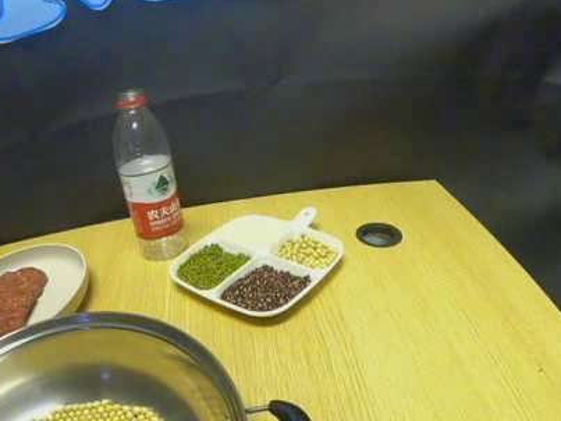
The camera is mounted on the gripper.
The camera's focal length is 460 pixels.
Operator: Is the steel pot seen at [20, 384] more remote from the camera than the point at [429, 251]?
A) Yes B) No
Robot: B) No
